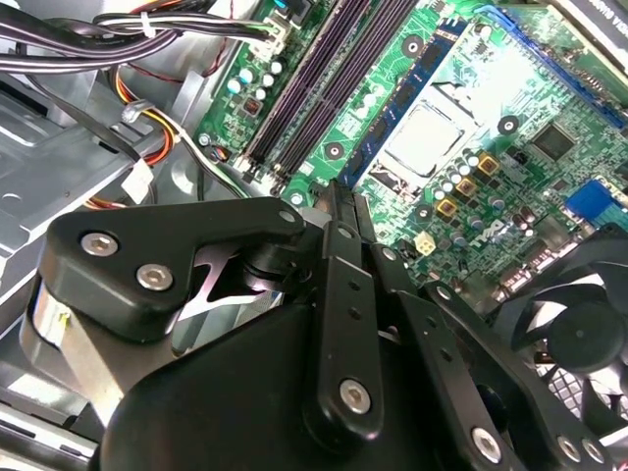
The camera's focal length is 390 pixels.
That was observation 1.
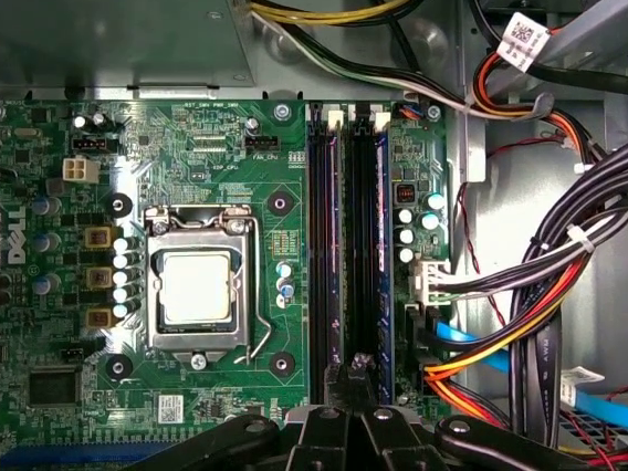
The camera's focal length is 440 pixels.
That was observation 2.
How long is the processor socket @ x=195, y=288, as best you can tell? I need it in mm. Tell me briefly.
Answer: Estimated 67 millimetres.
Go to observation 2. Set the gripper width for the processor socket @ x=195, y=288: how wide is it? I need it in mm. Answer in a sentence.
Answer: It's about 46 millimetres across.
